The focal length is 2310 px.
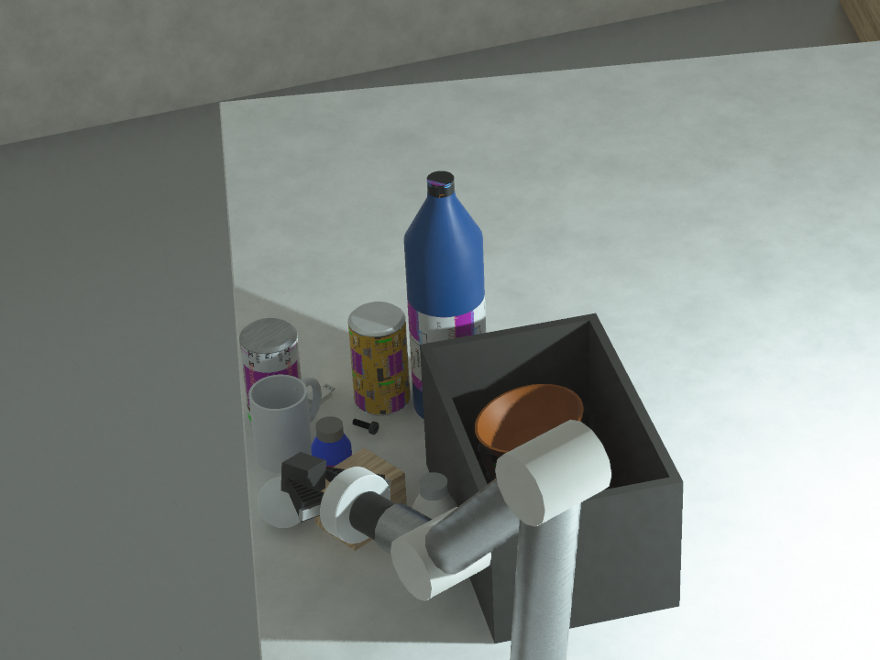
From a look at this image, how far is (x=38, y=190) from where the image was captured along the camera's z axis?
185.19 inches

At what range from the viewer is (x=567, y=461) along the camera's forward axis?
195.2 cm

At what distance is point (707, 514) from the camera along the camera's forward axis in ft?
8.275

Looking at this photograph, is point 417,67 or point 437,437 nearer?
point 437,437

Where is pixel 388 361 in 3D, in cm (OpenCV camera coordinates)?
(-5.9, 3.6, 263.6)

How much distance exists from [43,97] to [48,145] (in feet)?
0.330

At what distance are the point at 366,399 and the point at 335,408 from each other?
0.048 m

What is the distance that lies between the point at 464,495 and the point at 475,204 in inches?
28.43

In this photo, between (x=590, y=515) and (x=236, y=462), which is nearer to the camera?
(x=590, y=515)

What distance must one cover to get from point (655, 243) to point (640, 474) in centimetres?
58.3

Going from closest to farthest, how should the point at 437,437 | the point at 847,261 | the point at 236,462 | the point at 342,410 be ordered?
the point at 437,437 → the point at 342,410 → the point at 847,261 → the point at 236,462

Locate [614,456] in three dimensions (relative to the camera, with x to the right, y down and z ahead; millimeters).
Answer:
(192, 139, 2529)

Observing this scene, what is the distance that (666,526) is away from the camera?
2.337 metres

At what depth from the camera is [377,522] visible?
2309 mm

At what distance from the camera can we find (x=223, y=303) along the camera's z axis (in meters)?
4.357

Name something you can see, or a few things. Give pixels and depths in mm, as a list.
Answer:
- ball [277, 505]: 2496 mm
- bolt [367, 425]: 2655 mm

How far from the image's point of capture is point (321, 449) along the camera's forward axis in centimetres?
252.0

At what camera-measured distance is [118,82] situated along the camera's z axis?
485.8 cm
